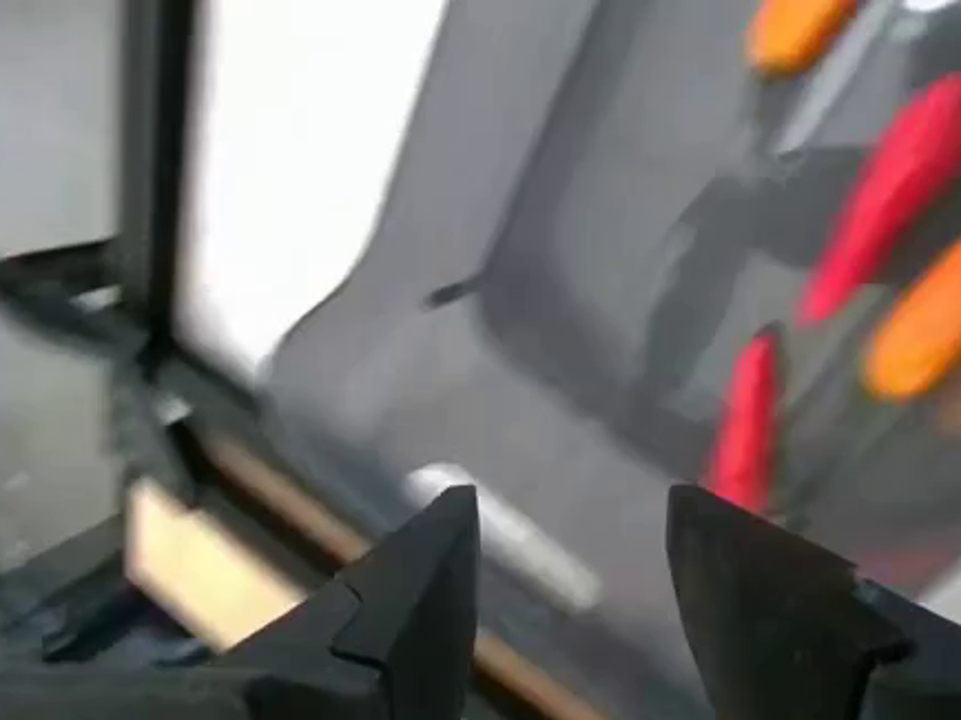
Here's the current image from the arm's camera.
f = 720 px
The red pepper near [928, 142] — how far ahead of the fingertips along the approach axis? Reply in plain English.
Roughly 0.07 m ahead of the tips.
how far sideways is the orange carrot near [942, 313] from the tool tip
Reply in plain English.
Something like 0.09 m right.
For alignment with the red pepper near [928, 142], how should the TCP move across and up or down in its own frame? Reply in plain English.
The gripper should go 0.08 m right and 0.06 m up.
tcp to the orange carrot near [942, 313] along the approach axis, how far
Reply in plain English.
0.06 m or so.
